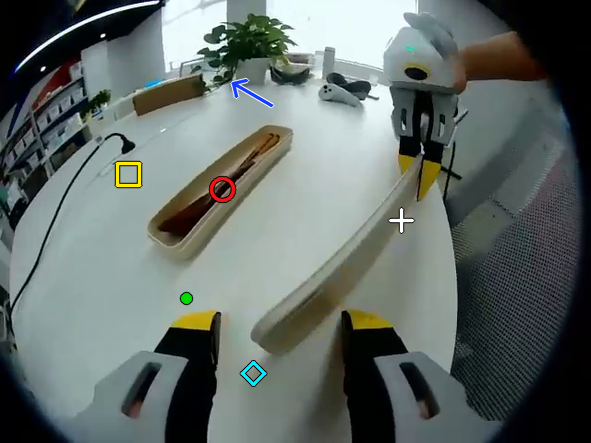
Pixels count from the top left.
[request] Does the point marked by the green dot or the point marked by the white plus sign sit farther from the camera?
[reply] point marked by the white plus sign
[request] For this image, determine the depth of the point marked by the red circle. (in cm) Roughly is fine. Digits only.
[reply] 20
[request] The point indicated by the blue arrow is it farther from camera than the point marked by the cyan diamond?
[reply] Yes.
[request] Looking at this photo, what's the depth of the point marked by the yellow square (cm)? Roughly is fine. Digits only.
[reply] 26
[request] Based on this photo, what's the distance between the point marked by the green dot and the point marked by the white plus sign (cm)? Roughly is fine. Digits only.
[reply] 22
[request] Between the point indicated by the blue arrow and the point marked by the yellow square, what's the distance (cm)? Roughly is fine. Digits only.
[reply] 73
